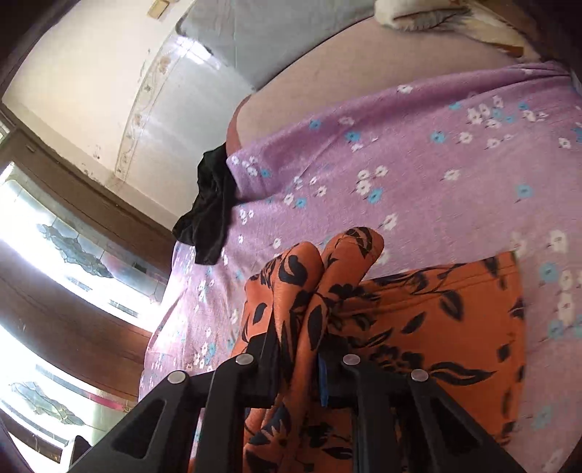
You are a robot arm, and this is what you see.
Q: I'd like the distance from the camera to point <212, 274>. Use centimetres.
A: 52.5cm
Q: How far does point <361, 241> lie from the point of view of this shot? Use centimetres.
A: 13.2cm
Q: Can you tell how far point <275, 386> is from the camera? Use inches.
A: 2.9in
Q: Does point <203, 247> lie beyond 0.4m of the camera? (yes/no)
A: yes
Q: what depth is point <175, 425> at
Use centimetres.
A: 4.6cm
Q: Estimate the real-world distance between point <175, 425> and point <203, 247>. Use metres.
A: 0.576m
